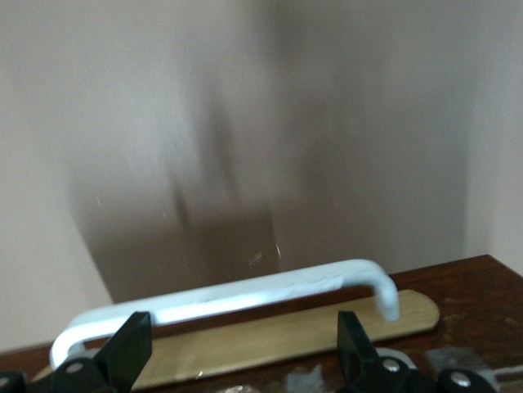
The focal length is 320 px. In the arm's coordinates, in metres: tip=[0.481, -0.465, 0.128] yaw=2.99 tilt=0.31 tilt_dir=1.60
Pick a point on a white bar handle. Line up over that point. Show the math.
White bar handle: at (236, 298)
Spot straight below the gripper: (243, 211)
Offset right in the image ≈ -0.003 m
Offset up in the image ≈ 0.020 m (measured parallel to the ground, though from here the point appears below the landing spot)
Image right, in the arm's axes = (cos(yaw), sin(yaw)) = (cos(2.99), sin(2.99)) = (-0.989, 0.151)
Image up, in the arm's axes = (-sin(yaw), cos(yaw)) = (-0.151, -0.989)
Move = offset right × image right + offset up × image up = -0.003 × (-0.989, 0.151) + 0.020 × (-0.151, -0.989) = (0.000, -0.020) m
Target = tip + move = (0.481, -0.465) + (0.000, -0.020) = (0.481, -0.485) m
Length of the move = √(0.000² + (-0.020)²) = 0.02000 m
Lined up before moving (within 0.02 m)? 0.02000 ≥ 0.02, so no
